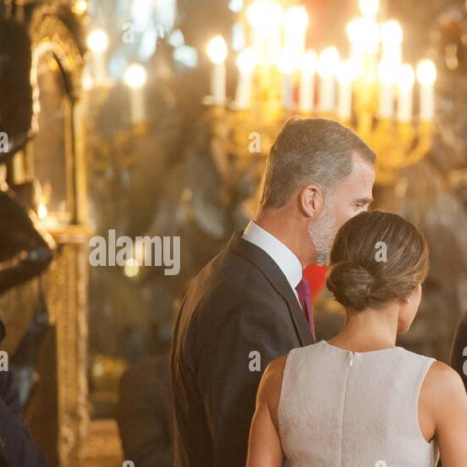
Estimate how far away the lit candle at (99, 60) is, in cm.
1264.1
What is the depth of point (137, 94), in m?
12.680
